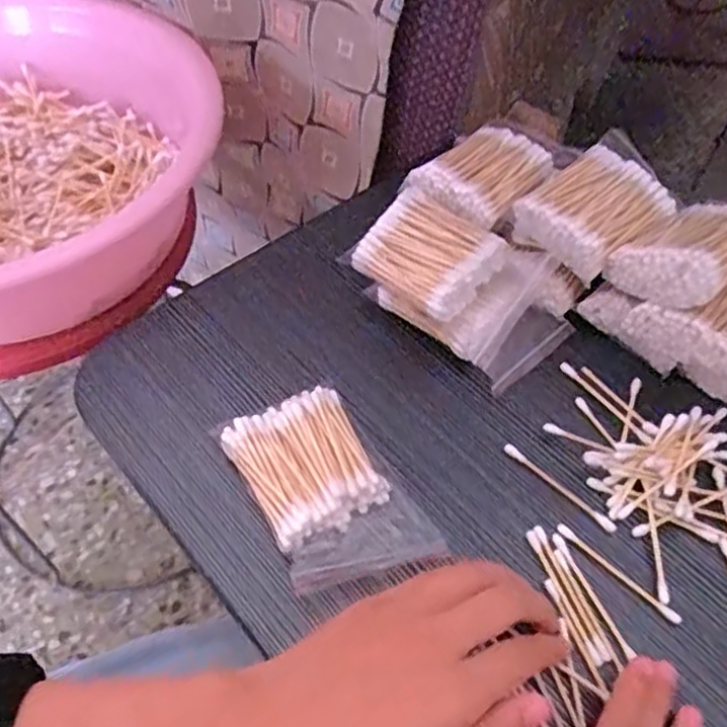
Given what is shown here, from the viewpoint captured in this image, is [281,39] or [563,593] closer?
[563,593]

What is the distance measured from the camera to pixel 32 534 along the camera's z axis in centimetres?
85.8

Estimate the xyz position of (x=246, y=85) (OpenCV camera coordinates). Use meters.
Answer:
(-0.101, -0.240, 0.594)

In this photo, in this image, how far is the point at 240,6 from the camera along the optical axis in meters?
0.531

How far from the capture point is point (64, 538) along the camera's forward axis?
2.812 ft

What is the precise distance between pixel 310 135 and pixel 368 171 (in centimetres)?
6.0

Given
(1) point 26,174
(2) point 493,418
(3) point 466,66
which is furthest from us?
(1) point 26,174

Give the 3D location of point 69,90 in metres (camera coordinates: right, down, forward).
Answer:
(-0.263, -0.244, 0.614)

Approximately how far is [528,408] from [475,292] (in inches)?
2.99

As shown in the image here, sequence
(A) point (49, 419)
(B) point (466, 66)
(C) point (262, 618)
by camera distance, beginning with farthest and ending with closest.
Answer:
(A) point (49, 419)
(B) point (466, 66)
(C) point (262, 618)

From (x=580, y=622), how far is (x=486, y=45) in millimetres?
394

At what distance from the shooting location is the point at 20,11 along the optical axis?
567 mm

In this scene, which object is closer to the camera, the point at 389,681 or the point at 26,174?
the point at 389,681

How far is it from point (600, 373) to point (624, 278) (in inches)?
2.34

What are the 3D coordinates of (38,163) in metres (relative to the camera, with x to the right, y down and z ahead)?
(-0.267, -0.164, 0.564)

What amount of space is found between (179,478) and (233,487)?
0.029 meters

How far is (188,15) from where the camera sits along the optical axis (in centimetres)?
54.7

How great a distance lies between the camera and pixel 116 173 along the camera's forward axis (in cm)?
56.2

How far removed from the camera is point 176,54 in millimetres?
583

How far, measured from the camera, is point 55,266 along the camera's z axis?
40.2cm

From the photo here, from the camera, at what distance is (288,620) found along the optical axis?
33.5 cm

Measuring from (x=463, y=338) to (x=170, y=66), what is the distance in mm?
381
